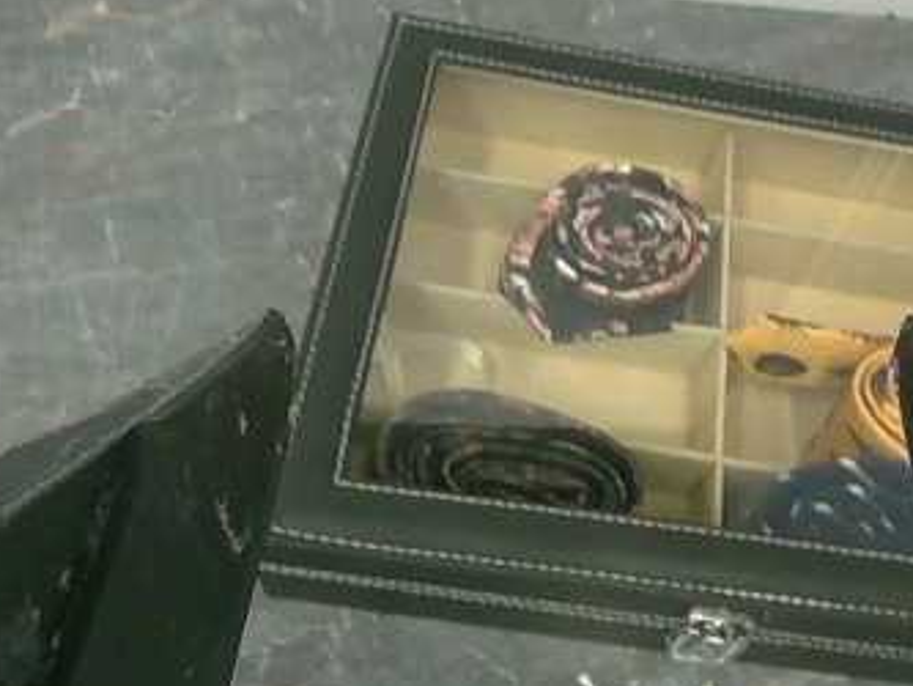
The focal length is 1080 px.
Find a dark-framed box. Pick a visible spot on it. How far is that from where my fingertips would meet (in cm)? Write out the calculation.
Where the fingertips would meet: at (595, 350), depth ~ 14.9 cm
Dark-framed box: at (623, 281), depth ~ 44.5 cm
Ahead = object depth - fingertip depth = 44.5 - 14.9 = 29.6 cm
Right of the fingertips ~ 0.8 cm
Down from the fingertips ~ 1.3 cm
Straight-line distance = sqrt(ahead**2 + right**2 + down**2) = sqrt(29.6**2 + 0.8**2 + 1.3**2) = 29.6 cm
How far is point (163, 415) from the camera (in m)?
0.11
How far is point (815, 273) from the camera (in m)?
0.48
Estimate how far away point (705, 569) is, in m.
0.38
